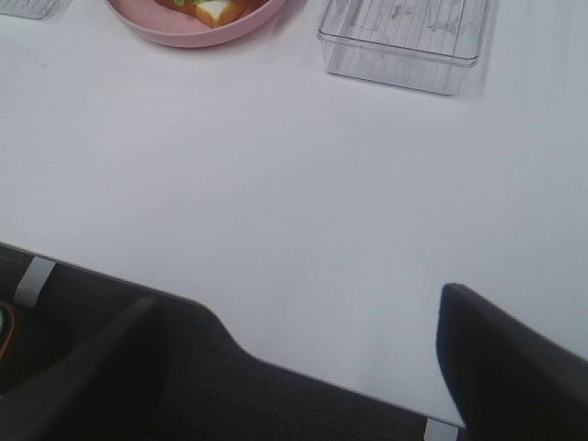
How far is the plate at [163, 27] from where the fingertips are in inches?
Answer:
Distance is 16.4 in.
